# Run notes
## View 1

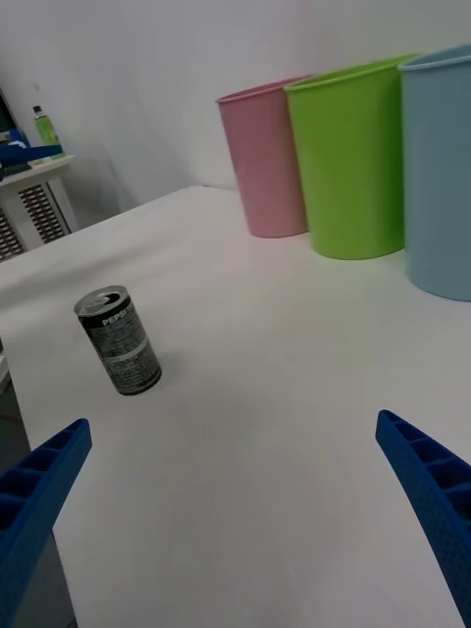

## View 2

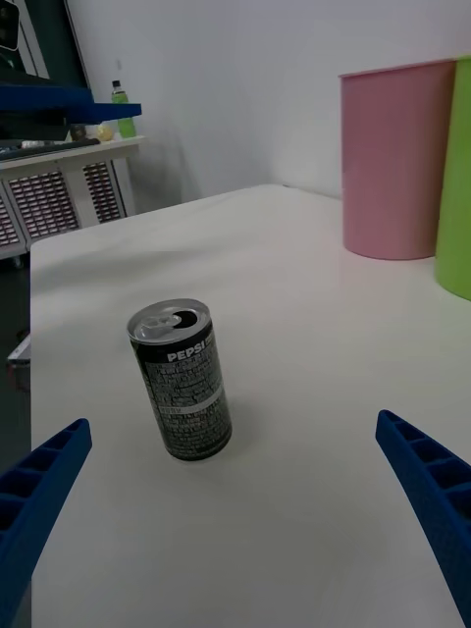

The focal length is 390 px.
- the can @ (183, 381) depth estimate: 23 centimeters
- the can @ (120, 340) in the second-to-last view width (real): 5 centimeters
